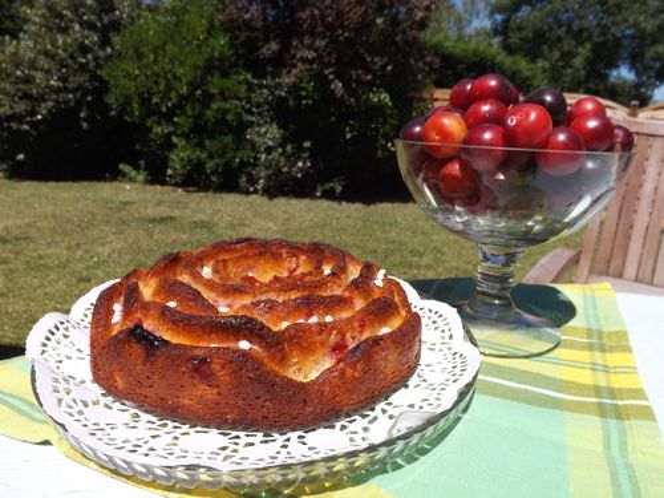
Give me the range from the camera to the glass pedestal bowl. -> 29.6 inches.
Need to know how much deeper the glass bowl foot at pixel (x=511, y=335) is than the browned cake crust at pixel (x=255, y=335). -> 7.1 inches.
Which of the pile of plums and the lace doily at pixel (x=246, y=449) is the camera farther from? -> The pile of plums.
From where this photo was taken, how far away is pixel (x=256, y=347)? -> 23.8 inches.
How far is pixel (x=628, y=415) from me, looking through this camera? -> 25.8 inches.
